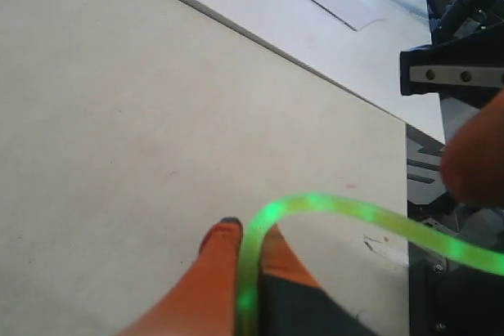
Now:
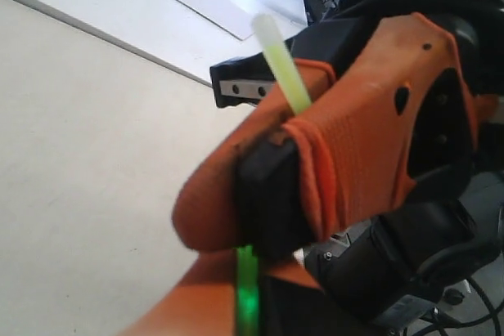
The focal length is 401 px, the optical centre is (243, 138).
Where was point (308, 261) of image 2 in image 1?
[414, 270]
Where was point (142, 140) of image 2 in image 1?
[253, 124]
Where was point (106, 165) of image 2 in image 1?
[220, 145]
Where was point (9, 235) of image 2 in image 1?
[137, 198]
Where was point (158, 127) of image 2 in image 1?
[268, 113]
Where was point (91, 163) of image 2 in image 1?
[207, 141]
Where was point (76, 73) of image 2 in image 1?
[198, 55]
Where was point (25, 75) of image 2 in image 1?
[156, 54]
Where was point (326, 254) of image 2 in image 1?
[435, 266]
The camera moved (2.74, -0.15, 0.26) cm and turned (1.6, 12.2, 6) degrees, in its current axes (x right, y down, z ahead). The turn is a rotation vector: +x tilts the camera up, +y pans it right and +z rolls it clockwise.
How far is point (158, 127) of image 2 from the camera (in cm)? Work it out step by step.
Match in image 1: (268, 113)
Lens distortion: small
With the camera's turn undone = (268, 113) rotated by (-1.6, -12.2, -6) degrees = (180, 126)
Parallax in x = 180 - 158 = 22 px
Pixels from centre = 180 - 243 = -63 px
Depth = (focal length * move right - pixels from centre * move ahead) / parallax = (401 * 2.74 - (-63) * 0.26) / 22 = (1098.74 - (-16.38)) / 22 = 1115.12 / 22 = 50.7 cm
